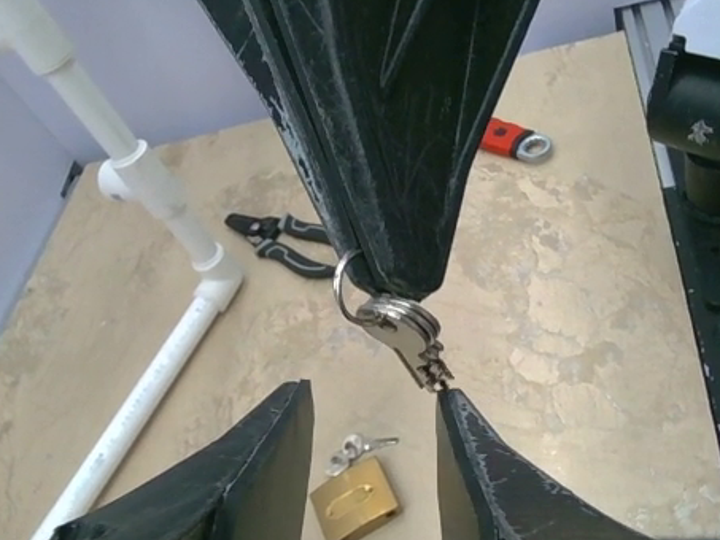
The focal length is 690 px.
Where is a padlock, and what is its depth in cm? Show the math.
Position in the image: (356, 505)
Endpoints: (318, 520), (389, 485)
Span in the image = √((389 − 318)² + (520 − 485)²) = 79 px
Actual span ≈ 5.6 cm
Distance from the camera = focal length × actual span / span in the image = 690 × 5.6 / 79 = 48.9 cm
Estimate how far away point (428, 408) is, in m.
0.520
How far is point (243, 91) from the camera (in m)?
0.832
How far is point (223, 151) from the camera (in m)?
0.827
